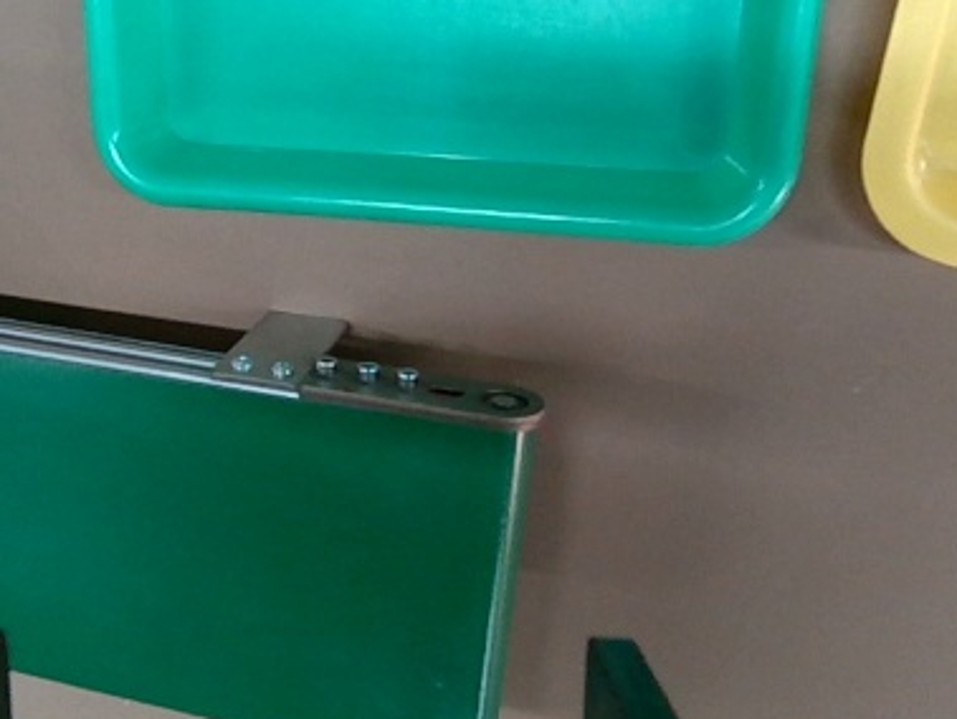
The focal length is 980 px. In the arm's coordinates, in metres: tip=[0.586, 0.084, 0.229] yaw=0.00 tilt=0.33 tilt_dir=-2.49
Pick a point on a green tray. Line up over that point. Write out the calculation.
Green tray: pixel (441, 188)
Going straight down, the gripper lands at: (492, 281)
Gap right in the picture: about -0.017 m
Gap up in the picture: about 0.039 m
Picture right, in the arm's axes = (cos(yaw), sin(yaw)) = (cos(0.00), sin(0.00)) = (1.000, 0.000)
Picture up, in the arm's axes = (-sin(yaw), cos(yaw)) = (0.000, 1.000)
Move = gap right * picture right + gap up * picture up = -0.017 * (1.000, 0.000) + 0.039 * (0.000, 1.000) = (-0.017, 0.039) m
Goal = tip + move = (0.586, 0.084) + (-0.017, 0.039) = (0.569, 0.123) m
Length of the move = sqrt((-0.017)^2 + 0.039^2) = 0.043 m
Lined up already (within 0.02 m)? 0.043 >= 0.02, so no
